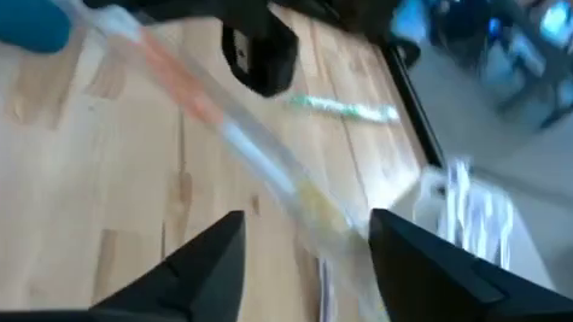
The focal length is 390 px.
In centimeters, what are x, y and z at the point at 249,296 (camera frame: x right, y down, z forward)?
(-3.0, 10.7, 30.8)

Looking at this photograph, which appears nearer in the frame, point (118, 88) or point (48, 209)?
point (48, 209)

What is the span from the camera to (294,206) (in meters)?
0.385

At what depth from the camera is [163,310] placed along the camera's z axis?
5.7cm

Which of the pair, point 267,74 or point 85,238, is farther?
point 85,238

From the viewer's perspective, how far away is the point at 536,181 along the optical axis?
2768 millimetres

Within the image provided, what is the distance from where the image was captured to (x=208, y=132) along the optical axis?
386mm

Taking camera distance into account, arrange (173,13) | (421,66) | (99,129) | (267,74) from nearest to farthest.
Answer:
(173,13) → (267,74) → (99,129) → (421,66)

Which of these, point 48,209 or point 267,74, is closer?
point 267,74

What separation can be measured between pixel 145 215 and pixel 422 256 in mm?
267

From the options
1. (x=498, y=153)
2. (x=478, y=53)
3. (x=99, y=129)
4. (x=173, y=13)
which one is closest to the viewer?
(x=173, y=13)

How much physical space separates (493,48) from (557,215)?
1.580 metres

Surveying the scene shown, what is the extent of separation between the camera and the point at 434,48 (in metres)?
3.319

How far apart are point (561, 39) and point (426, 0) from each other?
1145mm

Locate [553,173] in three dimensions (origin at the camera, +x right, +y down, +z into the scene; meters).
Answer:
(2.022, 0.092, 2.990)

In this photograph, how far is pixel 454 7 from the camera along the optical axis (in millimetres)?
3403

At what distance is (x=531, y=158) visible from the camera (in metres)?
2.953

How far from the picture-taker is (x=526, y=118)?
333.5 centimetres

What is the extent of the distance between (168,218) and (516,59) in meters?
3.750

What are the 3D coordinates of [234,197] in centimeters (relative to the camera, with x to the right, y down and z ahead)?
(-4.7, 3.3, 35.7)

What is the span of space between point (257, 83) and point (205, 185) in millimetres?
129

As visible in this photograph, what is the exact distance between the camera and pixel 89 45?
375 millimetres

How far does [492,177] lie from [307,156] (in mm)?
2434
